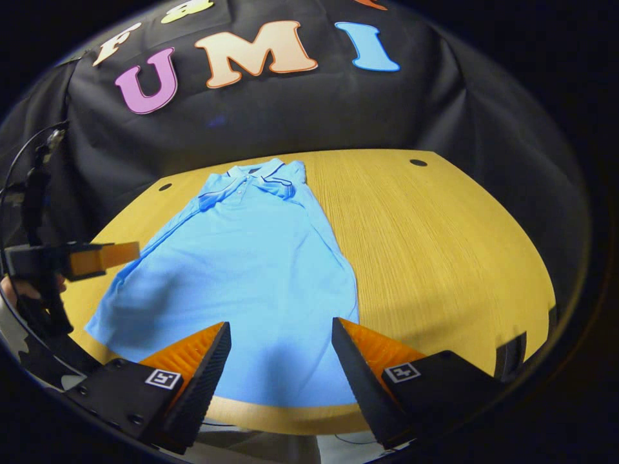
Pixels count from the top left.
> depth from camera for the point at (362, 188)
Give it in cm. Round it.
It's about 42 cm away.
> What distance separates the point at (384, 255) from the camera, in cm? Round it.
Close to 27 cm.
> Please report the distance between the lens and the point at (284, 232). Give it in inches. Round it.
I'd say 13 in.
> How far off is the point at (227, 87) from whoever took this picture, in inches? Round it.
Its depth is about 18 in.
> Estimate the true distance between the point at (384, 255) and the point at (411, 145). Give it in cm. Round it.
Around 62 cm, point to point.
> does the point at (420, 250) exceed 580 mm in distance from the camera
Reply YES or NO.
NO
